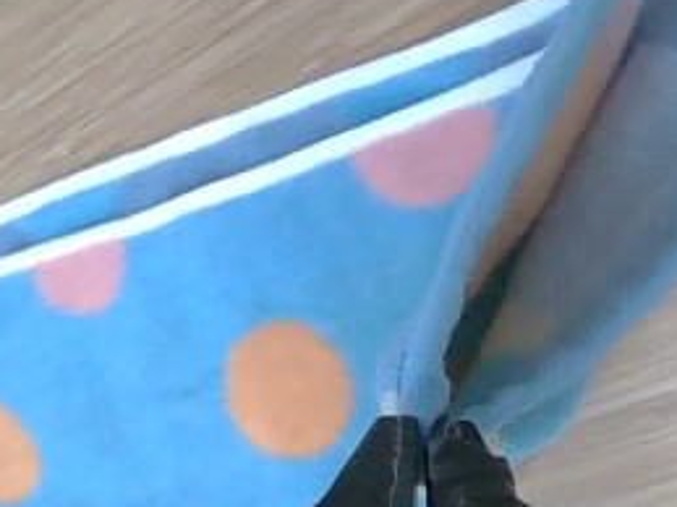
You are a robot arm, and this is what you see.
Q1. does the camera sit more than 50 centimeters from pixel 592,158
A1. No.

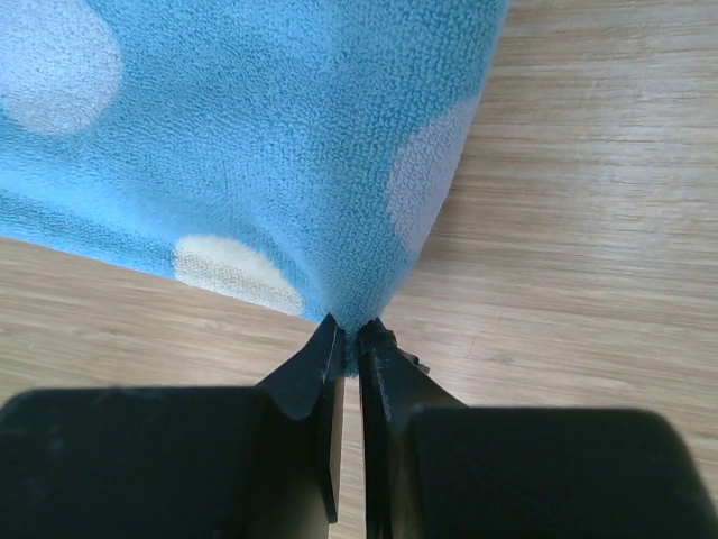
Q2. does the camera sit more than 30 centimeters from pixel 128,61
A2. No.

